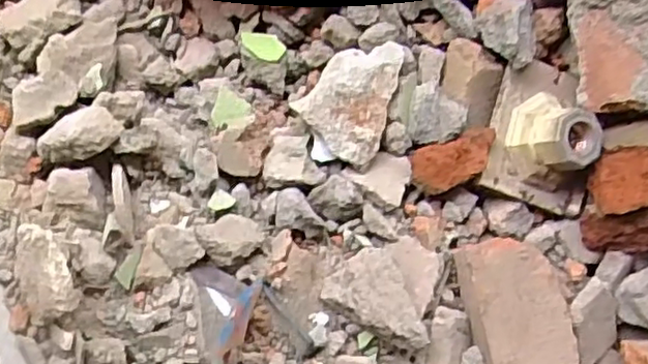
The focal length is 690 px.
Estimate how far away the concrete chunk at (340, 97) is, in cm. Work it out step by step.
Opposite edges: (404, 46), (321, 138)
Real span ~ 11.5 cm
Apparent span = sqrt((404 - 321)**2 + (138 - 46)**2) = 124 px
Distance = focal length * real span / apparent span = 690 * 11.5 / 124 = 64.0 cm
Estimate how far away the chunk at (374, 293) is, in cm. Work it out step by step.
Opposite edges: (320, 293), (434, 293)
Real span ~ 10.1 cm
Apparent span = 434 - 320 = 114 px
Distance = focal length * real span / apparent span = 690 * 10.1 / 114 = 61.1 cm
